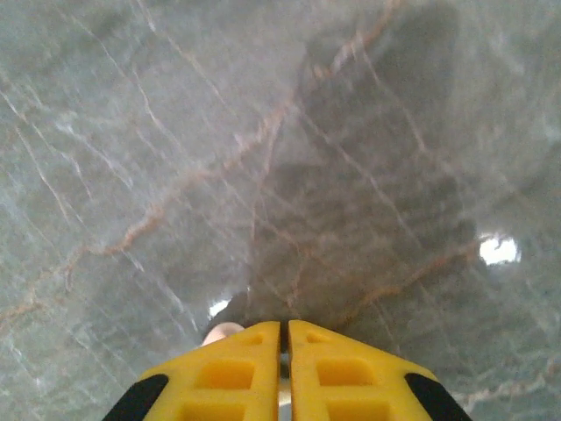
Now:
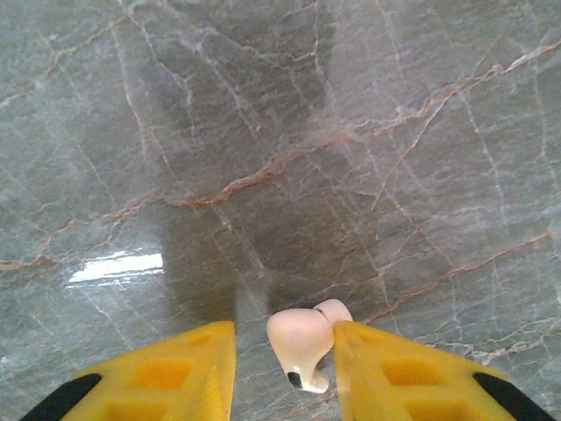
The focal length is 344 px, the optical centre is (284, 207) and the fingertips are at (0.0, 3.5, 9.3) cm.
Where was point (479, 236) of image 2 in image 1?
[386, 253]
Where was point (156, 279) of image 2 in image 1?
[107, 316]
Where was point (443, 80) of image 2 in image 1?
[269, 98]
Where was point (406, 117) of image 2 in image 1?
[247, 143]
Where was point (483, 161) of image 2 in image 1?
[350, 172]
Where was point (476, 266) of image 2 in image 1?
[398, 288]
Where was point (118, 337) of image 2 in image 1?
[99, 365]
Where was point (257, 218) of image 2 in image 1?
[159, 258]
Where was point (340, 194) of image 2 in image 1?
[217, 228]
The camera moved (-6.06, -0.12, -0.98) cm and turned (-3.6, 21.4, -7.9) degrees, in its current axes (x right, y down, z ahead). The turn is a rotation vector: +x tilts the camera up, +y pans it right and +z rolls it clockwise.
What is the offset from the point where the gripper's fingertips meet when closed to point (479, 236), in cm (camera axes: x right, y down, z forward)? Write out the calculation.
In image 1: (386, 253)
Lens distortion: small
With the camera's turn undone = (386, 253) rotated by (3.6, -21.4, 7.9) degrees = (249, 234)
Parallax in x = 249 − 479 = -230 px
Pixels from centre = 249 − 284 = -35 px
Depth = (focal length × move right − pixels from centre × move ahead) / parallax = (344 × (-6.06) − (-35) × (-0.98)) / (-230) = (-2084.64 − 34.3) / (-230) = -2118.94 / (-230) = 9.2 cm
Right of the camera = (x − centre x) × depth / focal length = (479 − 284) × 9.2 / 344 = 5.2 cm
Down from the camera = (y − centre y) × depth / focal length = (236 − 207) × 9.2 / 344 = 0.8 cm
From the fingertips = (right, down, depth) − fingertips = (5.2, 0.8, 9.2) − (0.0, 3.5, 9.3) = (5.2, -2.7, -0.1) cm
Between the fingers? no
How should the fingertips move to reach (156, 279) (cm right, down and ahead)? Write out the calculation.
In image 1: (107, 316)
Lens distortion: small
With the camera's turn undone = (107, 316) rotated by (3.6, -21.4, 7.9) degrees = (-119, 282)
Parallax in x = -119 − 156 = -275 px
Pixels from centre = -119 − 284 = -403 px
Depth = (focal length × move right − pixels from centre × move ahead) / parallax = (344 × (-6.06) − (-403) × (-0.98)) / (-275) = (-2084.64 − 394.94) / (-275) = -2479.58 / (-275) = 9.0 cm
Right of the camera = (x − centre x) × depth / focal length = (156 − 284) × 9.0 / 344 = -3.3 cm
Down from the camera = (y − centre y) × depth / focal length = (279 − 207) × 9.0 / 344 = 1.9 cm
From the fingertips = (right, down, depth) − fingertips = (-3.3, 1.9, 9.0) − (0.0, 3.5, 9.3) = (-3.3, -1.6, -0.3) cm
Between the fingers? maybe
